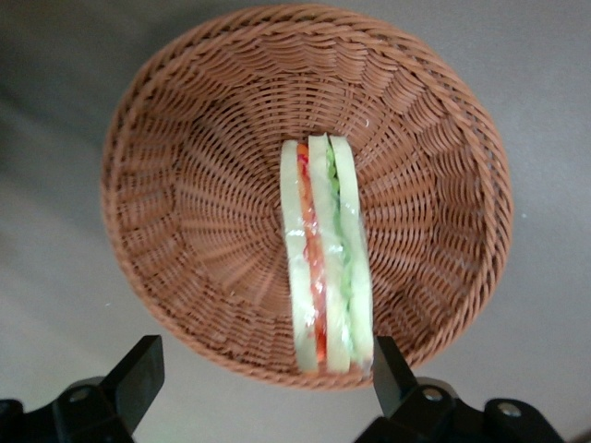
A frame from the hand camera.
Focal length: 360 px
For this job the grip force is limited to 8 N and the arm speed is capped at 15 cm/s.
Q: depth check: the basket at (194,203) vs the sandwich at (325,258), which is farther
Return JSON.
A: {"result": "basket"}
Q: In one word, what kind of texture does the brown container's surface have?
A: Woven
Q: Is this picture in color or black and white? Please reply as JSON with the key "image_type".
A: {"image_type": "color"}
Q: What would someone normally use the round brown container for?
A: It is normally used for holding or serving things such as bread, fruit or snacks.
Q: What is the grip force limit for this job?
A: The grip force is limited to 8 N.
